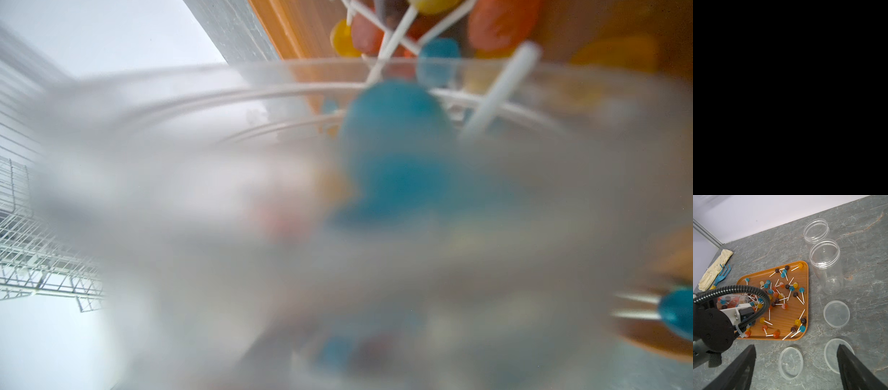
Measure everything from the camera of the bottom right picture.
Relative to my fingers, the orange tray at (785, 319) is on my left.
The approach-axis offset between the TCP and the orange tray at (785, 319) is 6.6 inches.
